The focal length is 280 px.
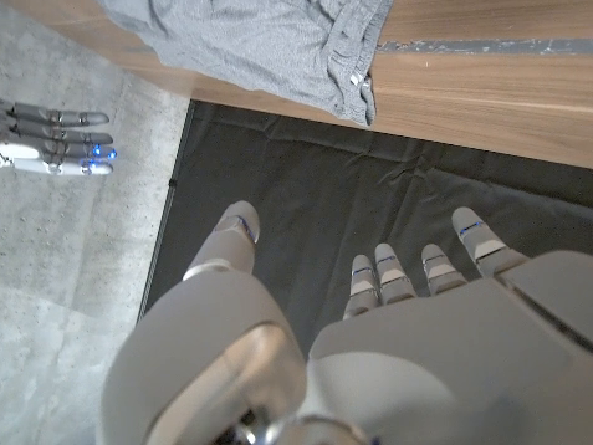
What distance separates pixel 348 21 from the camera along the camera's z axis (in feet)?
0.824

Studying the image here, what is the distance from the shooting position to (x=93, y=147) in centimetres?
37.2

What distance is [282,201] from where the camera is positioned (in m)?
0.678

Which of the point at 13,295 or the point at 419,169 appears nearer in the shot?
the point at 419,169

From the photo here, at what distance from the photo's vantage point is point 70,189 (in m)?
0.861

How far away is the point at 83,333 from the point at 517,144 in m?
1.264

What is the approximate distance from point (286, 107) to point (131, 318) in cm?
93.0

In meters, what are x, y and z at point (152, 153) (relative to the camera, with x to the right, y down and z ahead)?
(-0.482, -0.212, 0.992)

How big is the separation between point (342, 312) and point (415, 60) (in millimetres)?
415

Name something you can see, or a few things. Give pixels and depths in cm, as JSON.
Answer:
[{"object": "shorts", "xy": [257, 44], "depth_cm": 37.2}]

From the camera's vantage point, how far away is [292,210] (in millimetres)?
655

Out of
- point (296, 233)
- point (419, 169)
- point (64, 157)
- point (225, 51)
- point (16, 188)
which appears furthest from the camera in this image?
point (16, 188)

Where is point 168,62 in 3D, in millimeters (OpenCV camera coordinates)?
(-250, -290, 586)

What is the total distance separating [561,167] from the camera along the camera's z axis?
0.379 metres

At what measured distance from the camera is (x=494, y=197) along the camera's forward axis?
1.387 ft

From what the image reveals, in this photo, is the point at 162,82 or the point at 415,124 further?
the point at 162,82

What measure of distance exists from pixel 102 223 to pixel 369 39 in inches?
38.14

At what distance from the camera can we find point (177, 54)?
52.3 centimetres
